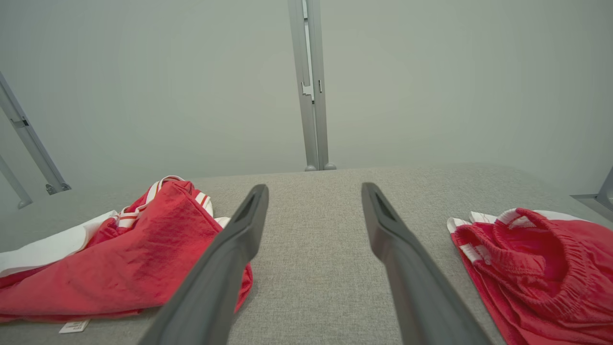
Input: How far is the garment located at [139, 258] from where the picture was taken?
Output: It's about 8.1 in away.
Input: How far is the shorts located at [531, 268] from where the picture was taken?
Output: It's about 6.9 in away.
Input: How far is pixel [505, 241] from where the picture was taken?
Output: It's about 9.4 in away.
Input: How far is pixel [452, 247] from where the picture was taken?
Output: It's about 10.3 in away.
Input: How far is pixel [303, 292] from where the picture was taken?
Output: It's about 9.0 in away.
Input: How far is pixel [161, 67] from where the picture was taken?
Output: It's about 26.7 in away.
